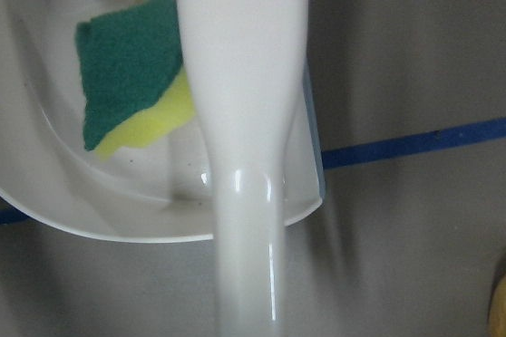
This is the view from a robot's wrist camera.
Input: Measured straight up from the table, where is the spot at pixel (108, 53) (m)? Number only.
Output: 0.053
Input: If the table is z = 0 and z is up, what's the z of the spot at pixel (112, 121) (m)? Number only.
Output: 0.052
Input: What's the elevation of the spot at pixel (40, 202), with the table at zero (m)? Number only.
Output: 0.049
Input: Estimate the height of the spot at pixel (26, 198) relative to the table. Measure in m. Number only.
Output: 0.053
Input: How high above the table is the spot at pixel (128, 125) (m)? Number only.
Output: 0.052
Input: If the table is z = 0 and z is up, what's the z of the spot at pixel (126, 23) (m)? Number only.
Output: 0.056
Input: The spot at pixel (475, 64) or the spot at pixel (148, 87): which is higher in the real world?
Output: spot at pixel (148, 87)
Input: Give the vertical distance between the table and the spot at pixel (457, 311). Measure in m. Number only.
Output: 0.000
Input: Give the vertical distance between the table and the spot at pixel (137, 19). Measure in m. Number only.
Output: 0.058
